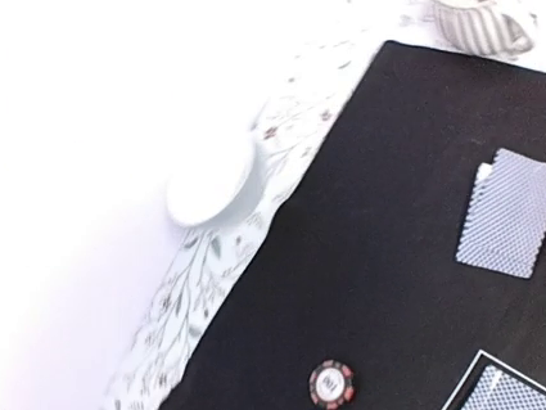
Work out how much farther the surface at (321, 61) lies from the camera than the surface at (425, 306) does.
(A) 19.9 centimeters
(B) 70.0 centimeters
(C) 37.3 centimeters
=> A
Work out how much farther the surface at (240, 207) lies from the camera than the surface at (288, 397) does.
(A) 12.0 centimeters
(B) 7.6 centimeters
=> B
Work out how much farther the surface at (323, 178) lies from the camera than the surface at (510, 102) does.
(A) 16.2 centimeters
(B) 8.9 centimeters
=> B
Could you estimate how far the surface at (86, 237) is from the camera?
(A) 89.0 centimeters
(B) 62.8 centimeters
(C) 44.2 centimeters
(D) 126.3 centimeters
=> C
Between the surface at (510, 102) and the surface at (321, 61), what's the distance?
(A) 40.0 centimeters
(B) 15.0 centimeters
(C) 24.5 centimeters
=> C
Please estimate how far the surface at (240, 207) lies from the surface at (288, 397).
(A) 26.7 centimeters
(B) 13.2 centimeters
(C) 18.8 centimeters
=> C
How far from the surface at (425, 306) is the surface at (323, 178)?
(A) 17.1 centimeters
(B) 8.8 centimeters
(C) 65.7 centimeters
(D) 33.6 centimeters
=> A
